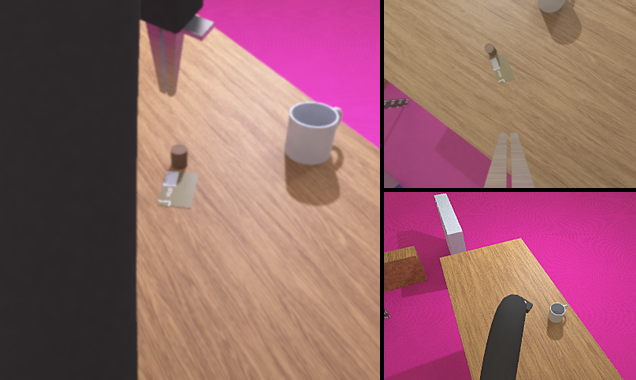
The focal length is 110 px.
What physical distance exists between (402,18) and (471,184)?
1.710m

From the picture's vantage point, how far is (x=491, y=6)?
1.166 ft

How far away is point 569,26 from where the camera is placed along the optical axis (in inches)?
12.78

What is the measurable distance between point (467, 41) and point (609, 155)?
556 mm

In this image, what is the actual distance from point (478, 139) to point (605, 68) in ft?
1.463

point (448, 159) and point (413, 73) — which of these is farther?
point (448, 159)

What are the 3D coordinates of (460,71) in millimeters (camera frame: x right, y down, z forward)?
(-169, -78, 380)

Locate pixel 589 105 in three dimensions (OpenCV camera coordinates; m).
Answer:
(0.230, 0.034, 0.325)

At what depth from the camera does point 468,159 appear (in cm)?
137.9

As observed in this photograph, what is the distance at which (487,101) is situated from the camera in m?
0.370

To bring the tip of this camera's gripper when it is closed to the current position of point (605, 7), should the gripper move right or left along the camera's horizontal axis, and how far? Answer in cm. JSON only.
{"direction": "right", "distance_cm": 26.6}

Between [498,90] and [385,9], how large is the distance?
20.63 inches

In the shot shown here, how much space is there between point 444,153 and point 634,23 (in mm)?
1878

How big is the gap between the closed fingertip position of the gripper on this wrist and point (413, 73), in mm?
472

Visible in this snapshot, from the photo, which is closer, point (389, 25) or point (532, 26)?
point (532, 26)

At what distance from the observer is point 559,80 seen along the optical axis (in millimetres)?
334

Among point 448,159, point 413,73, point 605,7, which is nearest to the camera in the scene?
point 605,7

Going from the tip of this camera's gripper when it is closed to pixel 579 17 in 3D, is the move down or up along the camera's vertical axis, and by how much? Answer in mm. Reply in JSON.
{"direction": "up", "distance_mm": 260}

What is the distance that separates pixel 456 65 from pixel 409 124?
5.480ft

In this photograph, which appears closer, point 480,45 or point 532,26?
point 532,26

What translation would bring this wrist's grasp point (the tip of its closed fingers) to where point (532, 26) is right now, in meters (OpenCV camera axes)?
(0.069, -0.246, 0.230)

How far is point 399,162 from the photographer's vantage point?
153.2 cm

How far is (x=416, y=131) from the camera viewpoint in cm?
147.5

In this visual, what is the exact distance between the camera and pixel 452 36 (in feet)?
1.244

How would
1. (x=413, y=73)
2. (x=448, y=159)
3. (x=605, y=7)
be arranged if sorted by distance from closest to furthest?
(x=605, y=7)
(x=413, y=73)
(x=448, y=159)

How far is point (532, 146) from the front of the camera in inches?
13.96

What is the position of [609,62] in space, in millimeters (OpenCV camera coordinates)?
(278, -88, 313)
